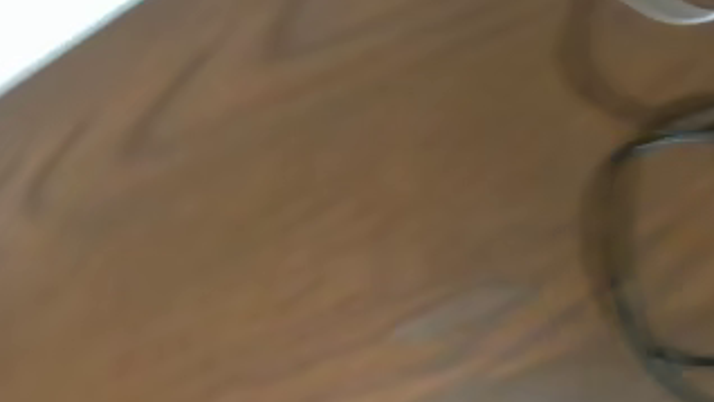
Would point (346, 306) be more than 900 mm from the camera in this shot? Answer yes or no. -> No.
Along the viewing direction, how far away is point (618, 21)? Answer in millimeters. Digits only. -> 422
Of point (117, 5) and point (575, 299), which sits deeper in the scene? -> point (117, 5)
What depth would a depth sensor at the camera report for point (418, 174)? Answer in millimeters. Digits only. -> 461
How much distance separates the camera from point (160, 227)? Answer in millimeters. Digits only. -> 538
Say the depth of point (198, 335). Answer in millimeters. Digits only. -> 513
